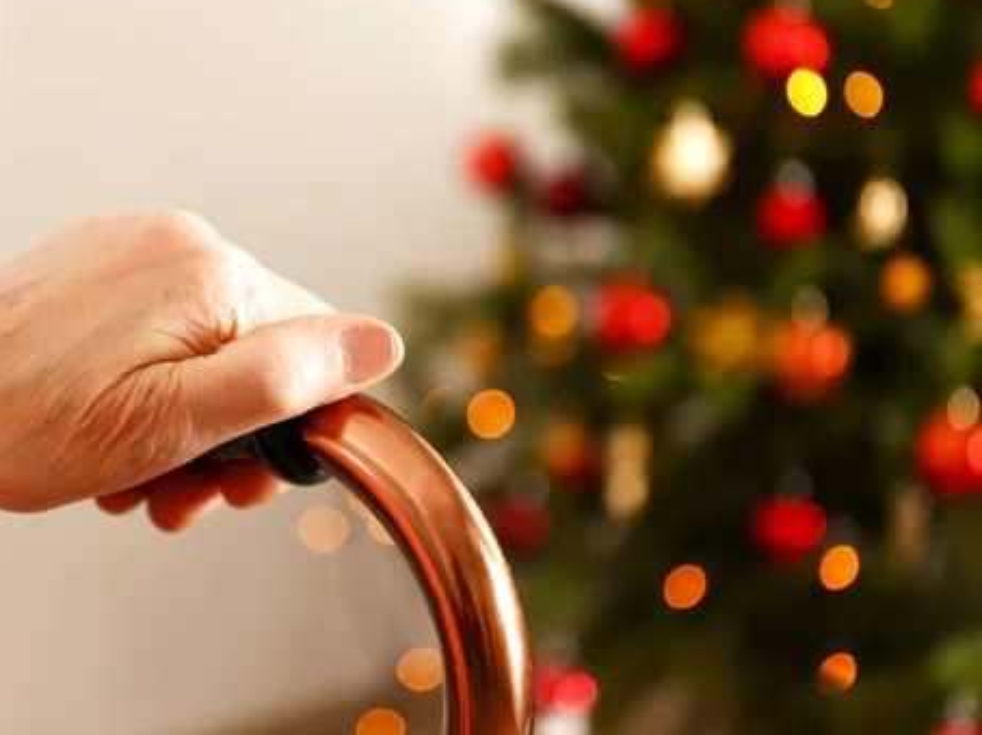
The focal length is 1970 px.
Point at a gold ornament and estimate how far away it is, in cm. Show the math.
Location: (691, 154)
Edge pixels: (688, 202), (693, 102)
Apparent size = √((693 − 688)² + (202 − 102)²) = 100 px
Real size ≈ 6.5 cm
Distance = focal length × real size / apparent size = 1970 × 6.5 / 100 = 128.1 cm
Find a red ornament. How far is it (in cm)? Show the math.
Location: (784, 44)
Edge pixels: (745, 35), (831, 50)
Apparent size = √((831 − 745)² + (50 − 35)²) = 87 px
Real size ≈ 5.5 cm
Distance = focal length × real size / apparent size = 1970 × 5.5 / 87 = 124.5 cm
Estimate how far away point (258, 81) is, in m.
1.59
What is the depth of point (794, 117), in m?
1.28
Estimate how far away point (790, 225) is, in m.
1.25
